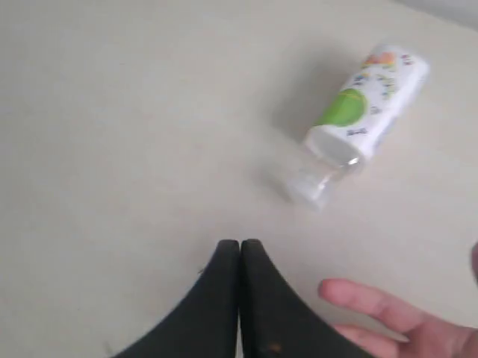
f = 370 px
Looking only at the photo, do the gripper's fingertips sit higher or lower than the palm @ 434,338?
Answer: higher
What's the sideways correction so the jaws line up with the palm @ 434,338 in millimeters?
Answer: right 119 millimetres
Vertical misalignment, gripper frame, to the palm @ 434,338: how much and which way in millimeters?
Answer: down 105 millimetres
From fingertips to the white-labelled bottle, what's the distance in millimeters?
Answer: 234 millimetres
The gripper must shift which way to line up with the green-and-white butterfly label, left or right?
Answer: right
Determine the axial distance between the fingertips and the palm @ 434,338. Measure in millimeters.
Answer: 73 millimetres
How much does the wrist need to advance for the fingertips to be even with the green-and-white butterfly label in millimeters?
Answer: 239 millimetres
